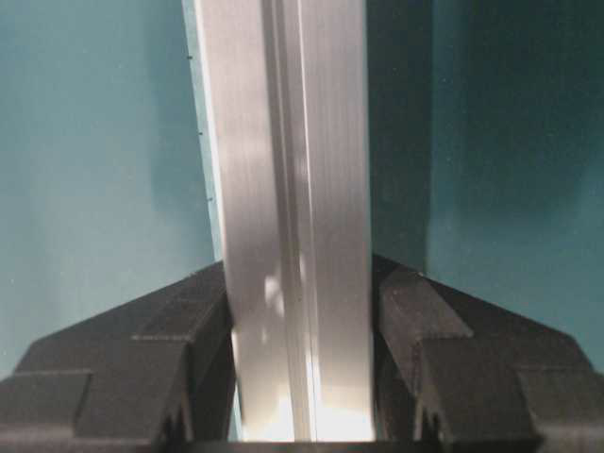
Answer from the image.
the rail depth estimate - 11.5 cm
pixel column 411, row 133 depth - 16.8 cm
